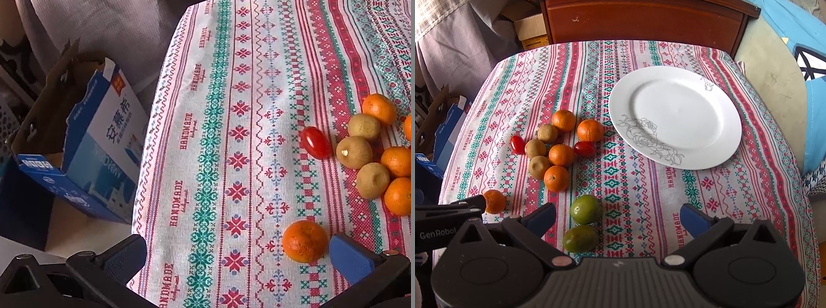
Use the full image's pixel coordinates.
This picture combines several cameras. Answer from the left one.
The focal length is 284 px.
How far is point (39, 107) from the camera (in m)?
0.378
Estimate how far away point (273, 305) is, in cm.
17.9
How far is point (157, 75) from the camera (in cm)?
57.1
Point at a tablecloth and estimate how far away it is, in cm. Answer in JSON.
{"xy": [200, 133], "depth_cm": 25.9}
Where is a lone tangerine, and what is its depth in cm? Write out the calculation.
Location: (304, 242)
Edges: (300, 263), (309, 220)
Size in pixels = √((309 − 300)² + (263 − 220)²) = 44 px
Physical size ≈ 2.9 cm
Depth = focal length × physical size ÷ size in pixels = 284 × 2.9 ÷ 44 = 18.7 cm
